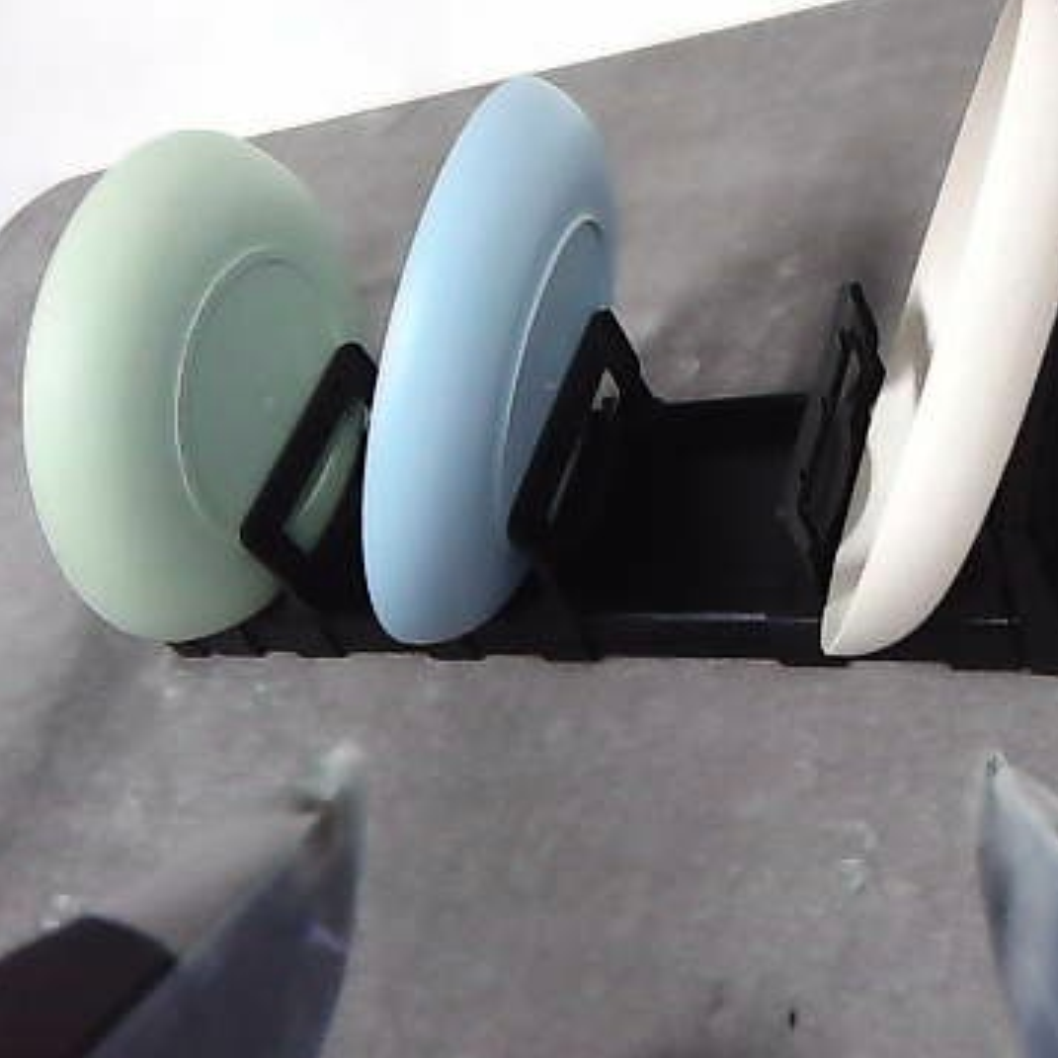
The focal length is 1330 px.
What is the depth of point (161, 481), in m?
0.488
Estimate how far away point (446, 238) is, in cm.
37.2
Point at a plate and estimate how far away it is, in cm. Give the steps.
Position in the image: (194, 309)
Edge pixels: (101, 611), (254, 146)
Apparent size = sqrt((254 - 101)^2 + (611 - 146)^2) = 490 px
Actual size ≈ 18.8 cm
Depth = focal length * actual size / apparent size = 1330 * 18.8 / 490 = 51.0 cm
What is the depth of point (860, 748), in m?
0.433
